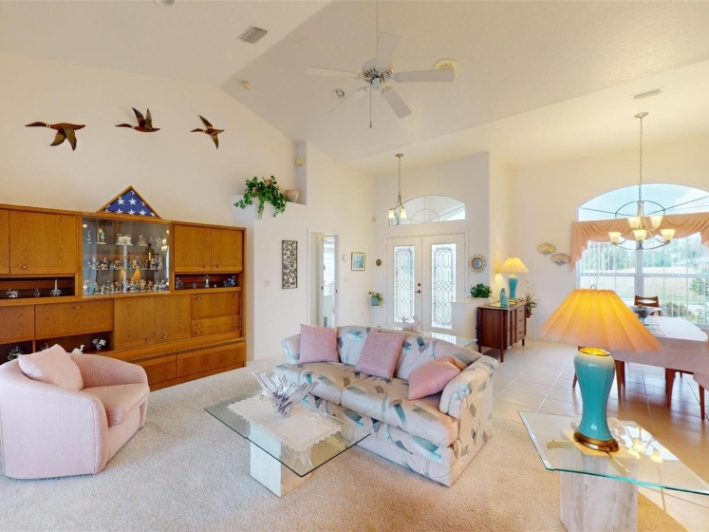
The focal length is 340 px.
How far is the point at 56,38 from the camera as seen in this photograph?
3252mm

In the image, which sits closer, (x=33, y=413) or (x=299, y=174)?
(x=33, y=413)

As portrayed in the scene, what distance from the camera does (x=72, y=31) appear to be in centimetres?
321

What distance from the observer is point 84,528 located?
6.05 feet

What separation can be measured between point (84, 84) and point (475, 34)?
14.2 feet

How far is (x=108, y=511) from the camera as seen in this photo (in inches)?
77.8

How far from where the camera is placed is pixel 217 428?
2964mm

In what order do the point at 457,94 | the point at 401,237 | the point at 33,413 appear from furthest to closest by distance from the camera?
the point at 401,237 > the point at 457,94 > the point at 33,413

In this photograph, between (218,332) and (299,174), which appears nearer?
(218,332)

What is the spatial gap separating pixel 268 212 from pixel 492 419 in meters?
4.06

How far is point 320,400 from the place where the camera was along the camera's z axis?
2966mm

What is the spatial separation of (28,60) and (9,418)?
3.57 m

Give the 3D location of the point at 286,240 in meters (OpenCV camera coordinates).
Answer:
(-1.14, -0.41, 5.54)

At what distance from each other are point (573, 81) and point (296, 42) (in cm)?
313

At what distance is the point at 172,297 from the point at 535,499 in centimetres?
410

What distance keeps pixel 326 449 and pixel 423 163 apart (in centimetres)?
577

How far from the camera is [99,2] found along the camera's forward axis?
2909 millimetres

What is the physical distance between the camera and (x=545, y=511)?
2.05m

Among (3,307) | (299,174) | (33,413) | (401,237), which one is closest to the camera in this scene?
(33,413)

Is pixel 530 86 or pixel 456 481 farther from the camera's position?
pixel 530 86

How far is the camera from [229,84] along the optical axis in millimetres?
4800

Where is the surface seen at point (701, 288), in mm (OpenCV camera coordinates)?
(5328, 344, 5367)

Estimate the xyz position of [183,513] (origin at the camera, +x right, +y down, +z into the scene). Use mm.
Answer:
(-1023, 1477, 1985)
